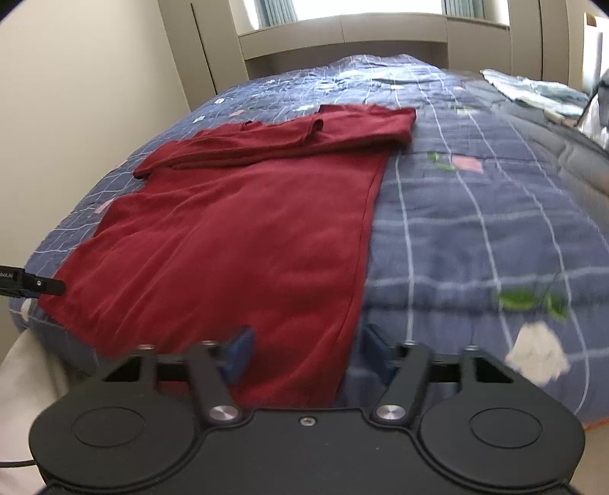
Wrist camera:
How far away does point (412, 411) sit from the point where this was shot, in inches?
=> About 2.2 inches.
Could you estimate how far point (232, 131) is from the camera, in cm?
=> About 51.9 centimeters.
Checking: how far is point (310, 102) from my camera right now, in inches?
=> About 25.6 inches.
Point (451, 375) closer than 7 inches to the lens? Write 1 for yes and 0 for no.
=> 1
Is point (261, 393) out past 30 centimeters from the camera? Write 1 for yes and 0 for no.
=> 0
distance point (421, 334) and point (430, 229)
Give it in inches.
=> About 3.8 inches.
